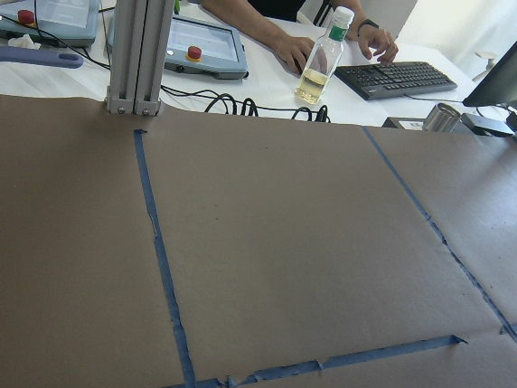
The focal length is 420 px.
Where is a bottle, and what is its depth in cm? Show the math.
Pixel: (322, 62)
Edges: (313, 48), (338, 60)
Apparent size = √((338 - 313)² + (60 - 48)²) = 28 px
Real size ≈ 5.9 cm
Distance = focal length × real size / apparent size = 420 × 5.9 / 28 = 88.5 cm
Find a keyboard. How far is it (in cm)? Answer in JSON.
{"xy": [399, 79], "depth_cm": 113.4}
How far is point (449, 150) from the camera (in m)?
0.772
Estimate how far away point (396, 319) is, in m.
0.461
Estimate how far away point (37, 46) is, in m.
0.765
